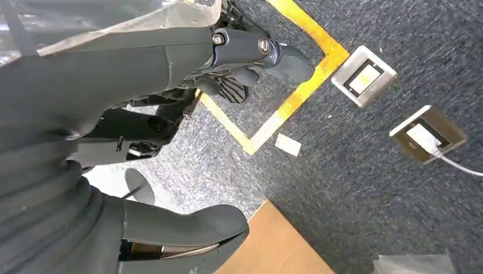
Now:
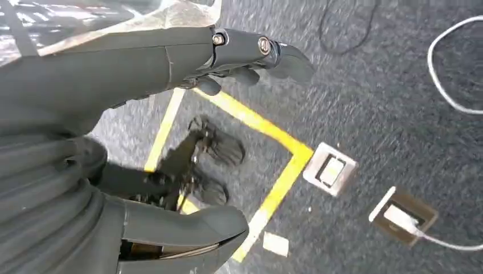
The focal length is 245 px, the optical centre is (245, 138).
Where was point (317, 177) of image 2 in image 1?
[346, 84]
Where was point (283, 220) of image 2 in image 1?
[300, 124]
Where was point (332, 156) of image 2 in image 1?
[369, 63]
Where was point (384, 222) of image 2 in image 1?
[404, 139]
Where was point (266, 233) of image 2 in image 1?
[280, 134]
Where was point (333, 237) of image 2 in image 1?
[347, 146]
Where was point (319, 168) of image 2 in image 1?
[351, 74]
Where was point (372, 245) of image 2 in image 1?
[384, 158]
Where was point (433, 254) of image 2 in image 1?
[443, 175]
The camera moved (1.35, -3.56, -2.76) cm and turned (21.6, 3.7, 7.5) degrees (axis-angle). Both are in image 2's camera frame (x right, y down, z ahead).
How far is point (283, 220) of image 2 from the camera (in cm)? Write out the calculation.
In image 1: (300, 124)
Lens distortion: small
Without the rotation = (300, 124) rotated by (-21.6, -3.7, -7.5) degrees = (289, 212)
Shift in y = 212 − 220 = -8 px, too small to triangulate
Estimated depth ≈ 76.6 cm
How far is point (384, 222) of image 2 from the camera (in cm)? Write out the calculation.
In image 1: (404, 139)
Lens distortion: small
Without the rotation = (404, 139) rotated by (-21.6, -3.7, -7.5) degrees = (396, 213)
Shift in x = 396 − 384 = 12 px
Pixels from centre = 396 − 245 = 151 px
Depth = (focal length × move right − pixels from centre × move ahead) / shift = (245 × 1.35 − 151 × (-2.76)) / 12 = (330.75 − (-416.76)) / 12 = 747.51 / 12 = 62.3 cm
